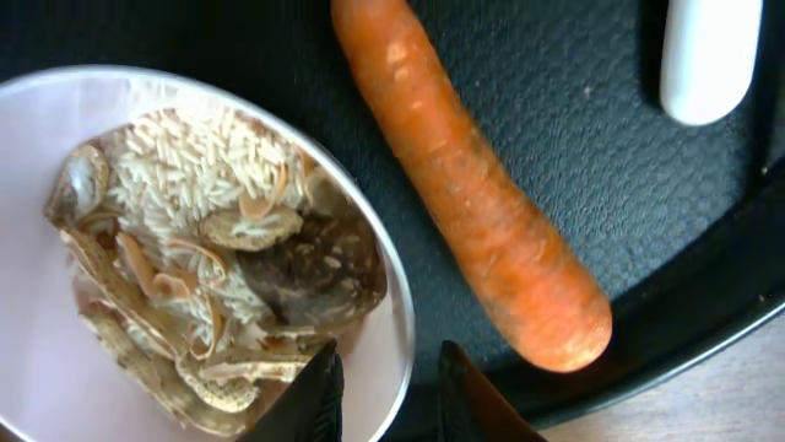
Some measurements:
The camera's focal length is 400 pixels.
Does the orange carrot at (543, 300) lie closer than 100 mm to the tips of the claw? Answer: Yes
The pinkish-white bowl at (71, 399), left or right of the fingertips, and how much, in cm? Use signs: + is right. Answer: -10
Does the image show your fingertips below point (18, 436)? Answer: No
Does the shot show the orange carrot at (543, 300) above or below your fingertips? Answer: Above
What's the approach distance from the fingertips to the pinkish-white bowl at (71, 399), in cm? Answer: 1
